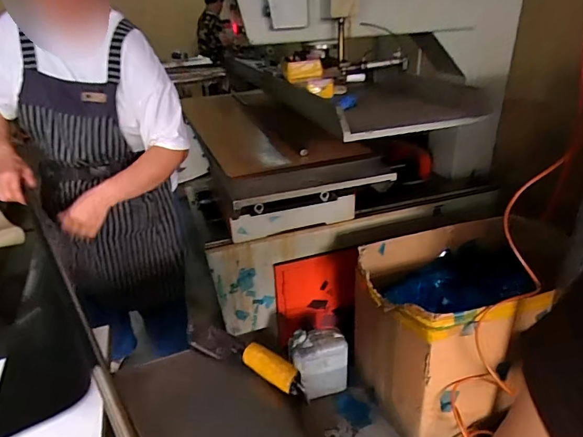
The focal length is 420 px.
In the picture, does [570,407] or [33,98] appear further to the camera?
[33,98]

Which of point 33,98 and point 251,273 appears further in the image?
point 251,273

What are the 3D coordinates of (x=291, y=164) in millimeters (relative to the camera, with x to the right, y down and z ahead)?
(-1, -174, 1341)

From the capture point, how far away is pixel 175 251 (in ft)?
4.308

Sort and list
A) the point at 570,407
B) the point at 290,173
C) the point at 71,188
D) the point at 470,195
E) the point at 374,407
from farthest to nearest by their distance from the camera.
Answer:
the point at 470,195, the point at 374,407, the point at 290,173, the point at 71,188, the point at 570,407

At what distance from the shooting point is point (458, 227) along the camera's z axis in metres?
1.554

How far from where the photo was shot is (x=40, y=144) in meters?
1.035

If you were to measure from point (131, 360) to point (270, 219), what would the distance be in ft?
2.920

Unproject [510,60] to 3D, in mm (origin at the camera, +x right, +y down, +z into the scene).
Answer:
(1173, -848, 2237)

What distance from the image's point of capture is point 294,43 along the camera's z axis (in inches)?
72.46

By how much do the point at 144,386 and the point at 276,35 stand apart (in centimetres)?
159.6

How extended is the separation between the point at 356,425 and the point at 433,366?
0.462 metres

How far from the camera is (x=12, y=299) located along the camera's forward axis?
6.944 ft

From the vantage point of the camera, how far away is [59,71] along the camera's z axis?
98.1 centimetres

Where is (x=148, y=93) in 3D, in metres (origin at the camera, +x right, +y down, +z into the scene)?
(-0.349, -0.306, 1.021)

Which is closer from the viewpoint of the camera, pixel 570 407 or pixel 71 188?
pixel 570 407

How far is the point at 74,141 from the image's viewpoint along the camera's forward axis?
1.016 metres

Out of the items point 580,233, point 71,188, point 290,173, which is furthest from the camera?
point 290,173

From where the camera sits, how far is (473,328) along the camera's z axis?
1112 mm

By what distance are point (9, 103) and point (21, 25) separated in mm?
187

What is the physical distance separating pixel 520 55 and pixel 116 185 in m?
2.222

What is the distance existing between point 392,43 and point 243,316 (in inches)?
55.34

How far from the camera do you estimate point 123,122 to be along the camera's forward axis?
3.298ft
